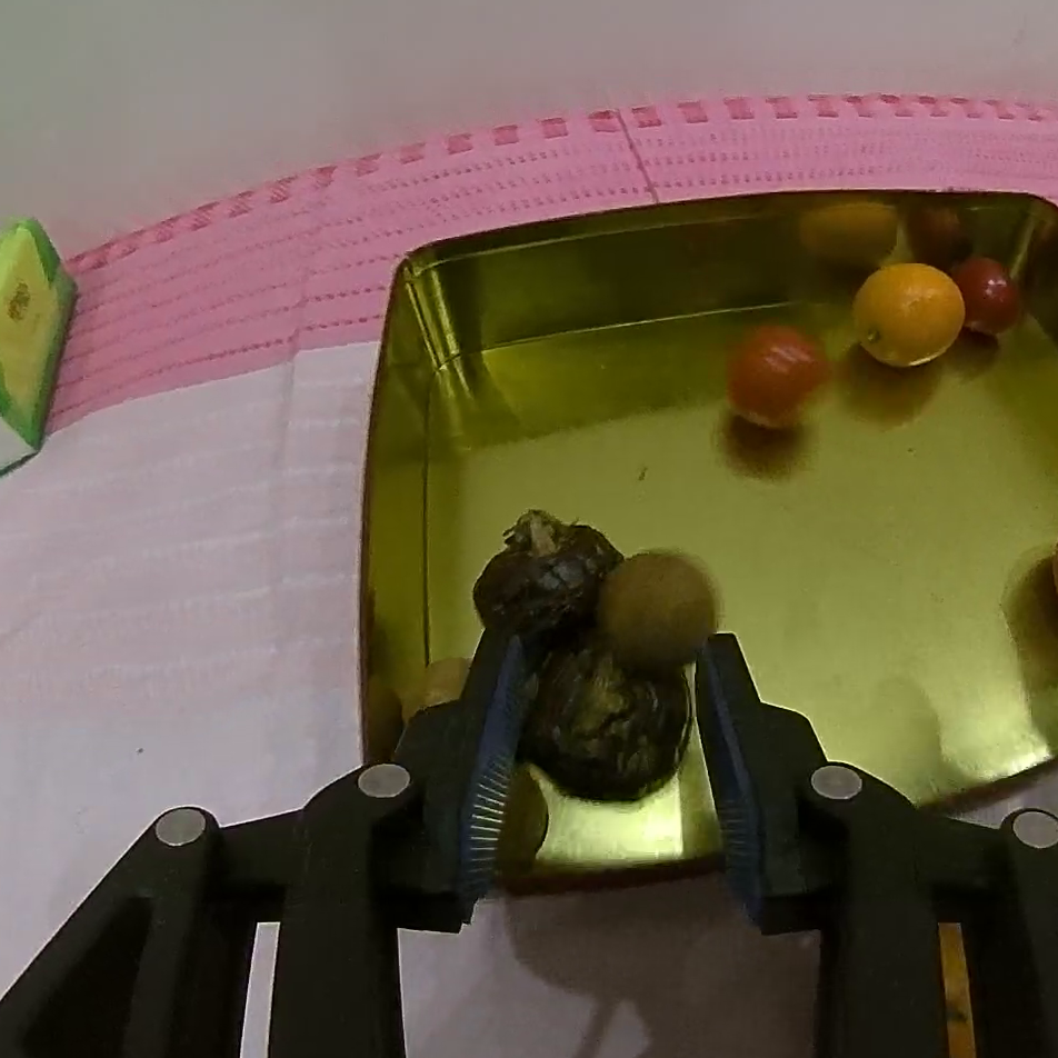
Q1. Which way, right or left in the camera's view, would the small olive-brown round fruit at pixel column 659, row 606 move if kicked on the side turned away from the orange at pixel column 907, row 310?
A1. right

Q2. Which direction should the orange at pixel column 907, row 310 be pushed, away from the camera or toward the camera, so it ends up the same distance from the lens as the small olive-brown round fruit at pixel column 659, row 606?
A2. toward the camera

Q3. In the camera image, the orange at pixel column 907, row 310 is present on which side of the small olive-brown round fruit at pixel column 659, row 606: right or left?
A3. right

